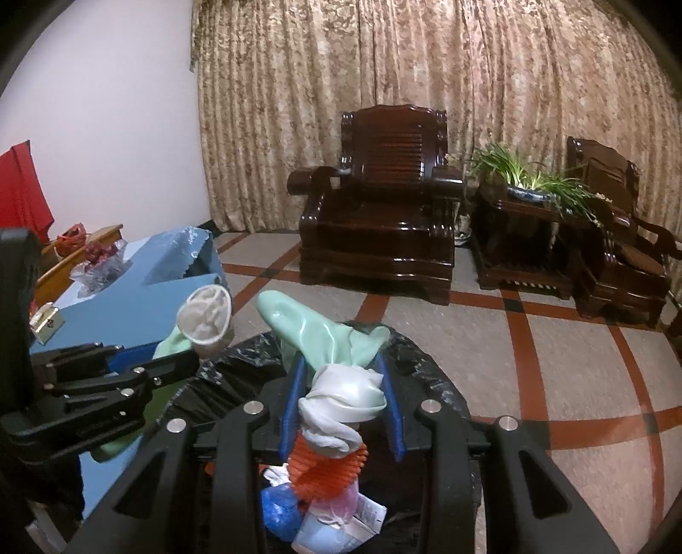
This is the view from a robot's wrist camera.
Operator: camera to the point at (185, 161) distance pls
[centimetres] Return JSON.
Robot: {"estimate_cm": 196.7}
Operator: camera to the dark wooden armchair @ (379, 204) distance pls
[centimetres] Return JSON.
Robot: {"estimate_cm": 155.2}
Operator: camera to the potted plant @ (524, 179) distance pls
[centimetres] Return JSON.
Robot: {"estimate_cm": 104.2}
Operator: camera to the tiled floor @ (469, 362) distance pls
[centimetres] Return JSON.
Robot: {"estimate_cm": 88.8}
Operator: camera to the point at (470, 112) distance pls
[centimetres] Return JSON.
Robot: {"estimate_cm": 126.3}
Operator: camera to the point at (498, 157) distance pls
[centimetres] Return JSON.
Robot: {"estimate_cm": 114.0}
